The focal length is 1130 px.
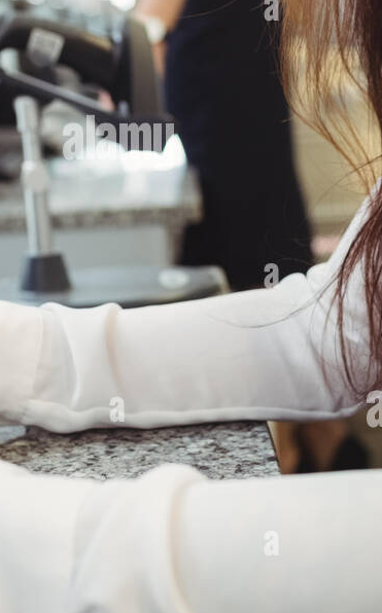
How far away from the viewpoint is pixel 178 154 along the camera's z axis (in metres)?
2.67

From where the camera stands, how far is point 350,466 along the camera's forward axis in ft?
8.12

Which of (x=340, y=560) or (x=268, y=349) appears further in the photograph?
(x=268, y=349)

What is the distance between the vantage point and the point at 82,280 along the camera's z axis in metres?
1.24

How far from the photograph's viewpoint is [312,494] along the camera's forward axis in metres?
0.51

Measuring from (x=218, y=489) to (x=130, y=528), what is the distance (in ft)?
0.16

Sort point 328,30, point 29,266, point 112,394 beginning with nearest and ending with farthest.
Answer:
point 112,394, point 328,30, point 29,266

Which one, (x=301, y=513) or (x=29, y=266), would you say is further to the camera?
(x=29, y=266)

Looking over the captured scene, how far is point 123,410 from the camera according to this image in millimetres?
777

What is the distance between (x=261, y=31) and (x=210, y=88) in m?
0.14

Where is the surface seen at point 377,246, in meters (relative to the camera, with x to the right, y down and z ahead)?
(0.13, -0.04, 0.81)

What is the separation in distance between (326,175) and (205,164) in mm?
1424

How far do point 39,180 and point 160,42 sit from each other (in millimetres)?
855

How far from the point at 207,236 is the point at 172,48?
0.35 meters

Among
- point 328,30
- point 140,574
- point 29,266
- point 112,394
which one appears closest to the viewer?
point 140,574

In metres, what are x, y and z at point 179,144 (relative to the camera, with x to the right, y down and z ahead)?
(-0.02, -0.35, 2.41)

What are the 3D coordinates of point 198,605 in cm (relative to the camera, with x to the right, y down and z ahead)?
(0, 12, 48)

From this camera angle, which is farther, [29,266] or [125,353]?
[29,266]

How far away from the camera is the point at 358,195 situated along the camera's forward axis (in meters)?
1.07

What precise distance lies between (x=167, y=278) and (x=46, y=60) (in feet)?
0.89

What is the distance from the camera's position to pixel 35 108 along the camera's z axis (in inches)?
48.0

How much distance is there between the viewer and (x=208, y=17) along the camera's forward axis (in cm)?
198

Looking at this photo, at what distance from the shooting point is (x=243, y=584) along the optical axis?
48cm
